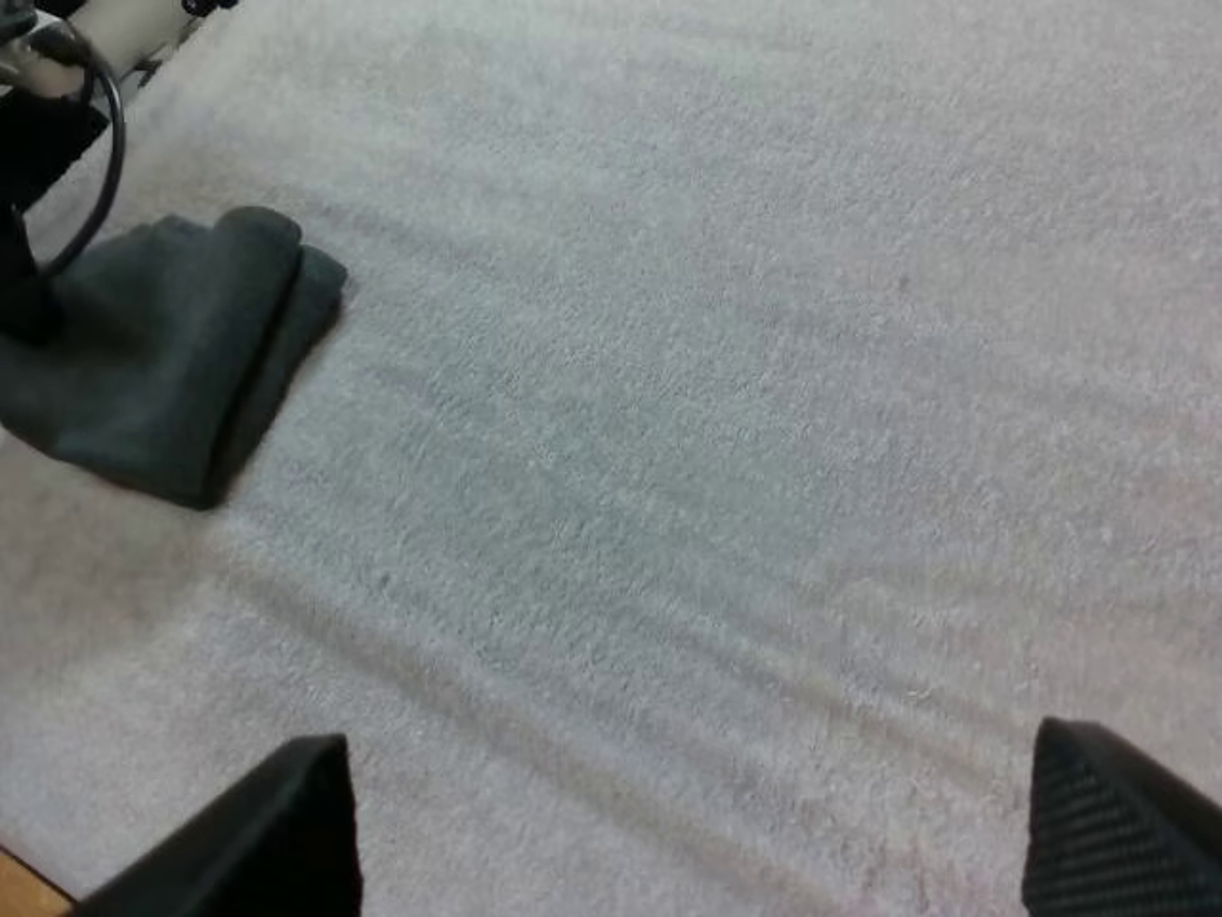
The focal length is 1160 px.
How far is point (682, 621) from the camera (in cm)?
45.8
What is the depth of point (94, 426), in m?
0.564
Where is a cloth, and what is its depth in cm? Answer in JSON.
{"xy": [159, 386], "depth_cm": 55.8}
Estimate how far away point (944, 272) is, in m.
0.508
